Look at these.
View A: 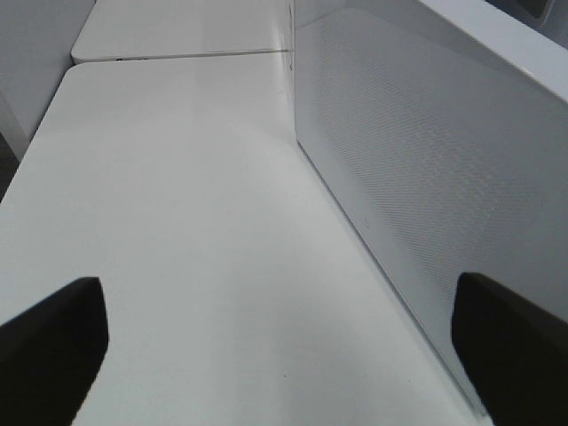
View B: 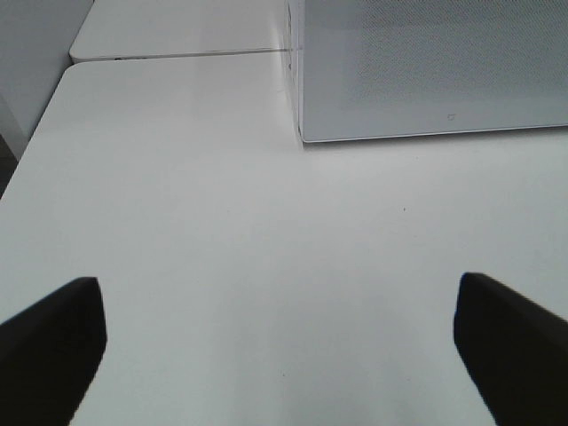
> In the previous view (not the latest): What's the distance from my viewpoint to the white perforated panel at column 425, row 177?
11.6 in
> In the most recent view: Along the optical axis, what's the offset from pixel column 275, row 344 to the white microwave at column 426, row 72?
3.4 in
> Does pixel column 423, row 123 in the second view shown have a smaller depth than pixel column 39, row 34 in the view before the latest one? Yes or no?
Yes
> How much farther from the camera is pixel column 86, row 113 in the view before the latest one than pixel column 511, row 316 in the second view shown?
19.8 in
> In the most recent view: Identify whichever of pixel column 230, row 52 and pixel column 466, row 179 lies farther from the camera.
Pixel column 230, row 52
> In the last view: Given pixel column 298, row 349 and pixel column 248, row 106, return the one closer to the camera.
Pixel column 298, row 349
